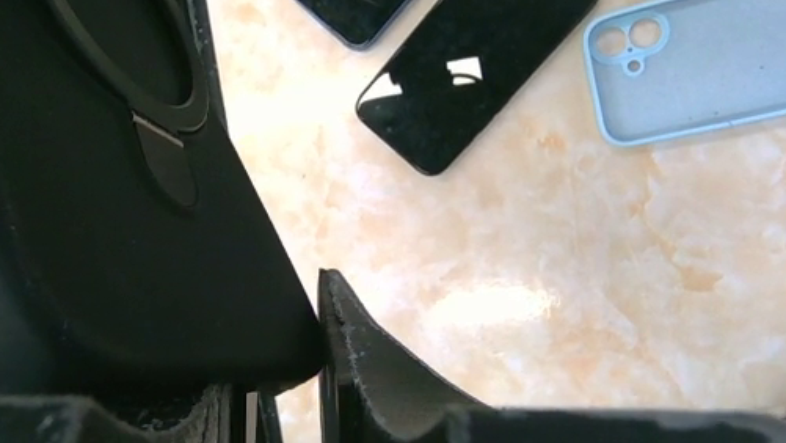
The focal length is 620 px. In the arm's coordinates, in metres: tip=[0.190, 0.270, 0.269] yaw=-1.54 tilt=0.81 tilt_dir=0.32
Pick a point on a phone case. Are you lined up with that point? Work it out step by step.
Phone case: at (709, 57)
Where the gripper would land if lowered vertically: (414, 192)
Offset right in the picture ≈ 0.160 m
Offset up in the picture ≈ 0.079 m
Picture right, in the arm's axes = (cos(yaw), sin(yaw)) = (cos(-1.54), sin(-1.54)) = (0.031, -1.000)
Picture up, in the arm's axes = (-sin(yaw), cos(yaw)) = (1.000, 0.031)
Move = offset right × picture right + offset up × picture up = 0.160 × (0.031, -1.000) + 0.079 × (1.000, 0.031) = (0.084, -0.158) m
New position = tip + move = (0.190, 0.270) + (0.084, -0.158) = (0.274, 0.112) m
Distance to move = √(0.084² + (-0.158)²) = 0.179 m
Lined up (within 0.02 m)? 0.179 ≥ 0.02, so no
